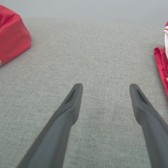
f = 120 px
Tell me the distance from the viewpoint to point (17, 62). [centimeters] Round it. 21
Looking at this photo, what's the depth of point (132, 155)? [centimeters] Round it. 11
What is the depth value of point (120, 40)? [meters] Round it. 0.24
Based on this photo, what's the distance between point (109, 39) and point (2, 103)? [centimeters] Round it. 20
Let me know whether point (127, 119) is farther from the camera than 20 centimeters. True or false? false
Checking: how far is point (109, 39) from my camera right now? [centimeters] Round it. 24
